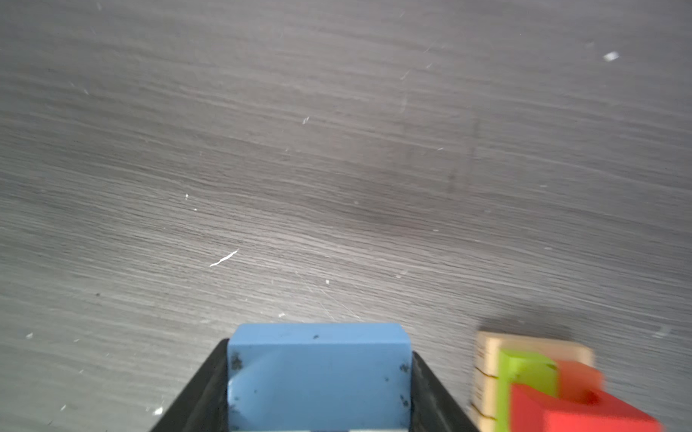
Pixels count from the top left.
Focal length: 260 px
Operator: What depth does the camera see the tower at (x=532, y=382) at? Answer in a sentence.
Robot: Measured from the camera, the tower at (x=532, y=382) is 0.171 m away.
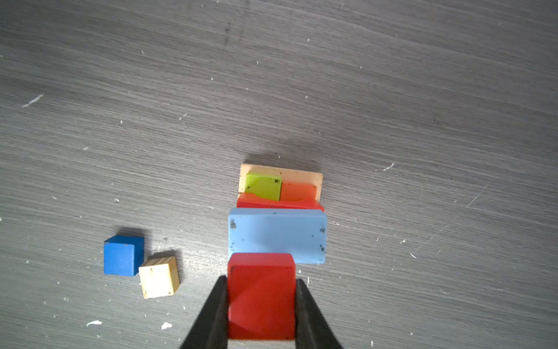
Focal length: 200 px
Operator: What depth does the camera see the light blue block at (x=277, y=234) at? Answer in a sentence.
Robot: Measured from the camera, the light blue block at (x=277, y=234) is 0.120 m away.
